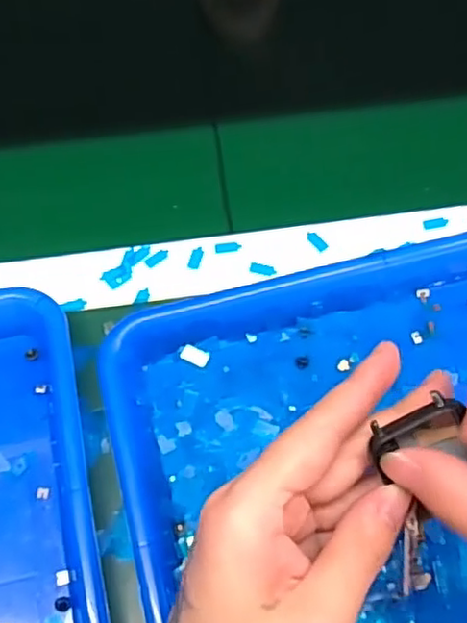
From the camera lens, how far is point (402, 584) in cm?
30.5

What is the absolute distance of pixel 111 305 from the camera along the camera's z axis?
395 mm

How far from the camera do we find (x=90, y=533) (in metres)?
0.30

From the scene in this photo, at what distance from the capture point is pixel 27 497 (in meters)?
0.33

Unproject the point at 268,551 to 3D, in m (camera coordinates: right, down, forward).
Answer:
(0.011, 0.078, 0.201)

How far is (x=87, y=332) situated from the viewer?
386 mm

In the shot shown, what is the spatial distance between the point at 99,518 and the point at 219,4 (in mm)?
957

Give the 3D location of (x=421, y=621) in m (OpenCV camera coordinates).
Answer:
(0.091, 0.151, 0.298)

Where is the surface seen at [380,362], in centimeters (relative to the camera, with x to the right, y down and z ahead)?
(5.3, 1.9, 23.0)

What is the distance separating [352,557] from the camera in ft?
0.69

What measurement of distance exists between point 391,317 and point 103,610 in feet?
0.73

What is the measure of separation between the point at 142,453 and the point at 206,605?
13.9 cm

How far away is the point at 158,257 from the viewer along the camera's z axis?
1.344 ft

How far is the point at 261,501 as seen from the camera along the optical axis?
203 mm

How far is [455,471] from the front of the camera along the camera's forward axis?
20.7 centimetres
